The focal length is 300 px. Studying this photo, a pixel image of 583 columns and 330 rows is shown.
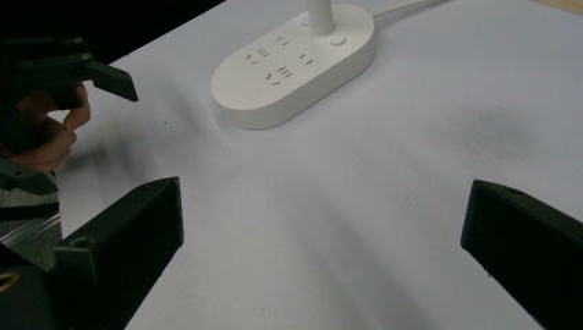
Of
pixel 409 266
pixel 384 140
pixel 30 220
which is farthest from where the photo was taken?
pixel 30 220

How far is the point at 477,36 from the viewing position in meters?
0.29

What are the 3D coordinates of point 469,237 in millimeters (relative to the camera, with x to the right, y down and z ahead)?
(54, 22, 90)

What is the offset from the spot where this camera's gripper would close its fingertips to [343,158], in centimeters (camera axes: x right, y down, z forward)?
(3.5, -1.2, 13.8)

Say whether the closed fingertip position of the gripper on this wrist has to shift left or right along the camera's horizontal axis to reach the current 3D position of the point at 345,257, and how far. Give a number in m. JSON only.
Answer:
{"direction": "right", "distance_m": 0.029}

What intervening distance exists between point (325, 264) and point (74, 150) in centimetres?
31.9

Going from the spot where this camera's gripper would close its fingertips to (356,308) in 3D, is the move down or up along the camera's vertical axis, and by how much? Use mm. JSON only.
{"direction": "down", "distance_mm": 84}

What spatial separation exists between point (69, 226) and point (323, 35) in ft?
1.01

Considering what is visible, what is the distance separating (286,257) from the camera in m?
0.21

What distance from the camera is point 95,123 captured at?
0.37 metres

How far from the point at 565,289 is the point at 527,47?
11.24 inches

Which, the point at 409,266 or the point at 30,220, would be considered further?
the point at 30,220

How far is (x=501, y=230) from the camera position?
0.08 meters

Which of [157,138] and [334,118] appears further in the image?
[157,138]

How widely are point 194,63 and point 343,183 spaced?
265mm

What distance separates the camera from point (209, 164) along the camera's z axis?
0.931 ft

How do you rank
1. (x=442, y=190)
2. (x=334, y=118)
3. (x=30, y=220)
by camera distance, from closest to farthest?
(x=442, y=190)
(x=334, y=118)
(x=30, y=220)

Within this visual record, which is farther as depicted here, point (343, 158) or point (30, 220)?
point (30, 220)

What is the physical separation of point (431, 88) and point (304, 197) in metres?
0.15

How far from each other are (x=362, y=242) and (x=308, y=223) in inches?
1.64

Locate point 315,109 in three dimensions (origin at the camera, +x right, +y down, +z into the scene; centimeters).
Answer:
(2.4, -5.3, 28.9)

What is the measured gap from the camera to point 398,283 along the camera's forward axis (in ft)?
0.62

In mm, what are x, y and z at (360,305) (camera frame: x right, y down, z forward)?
(44, 89, 187)

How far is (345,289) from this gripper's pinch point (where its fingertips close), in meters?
0.11

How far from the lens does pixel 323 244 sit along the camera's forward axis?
0.704 ft

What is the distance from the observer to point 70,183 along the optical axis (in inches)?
12.43

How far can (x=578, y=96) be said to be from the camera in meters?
0.23
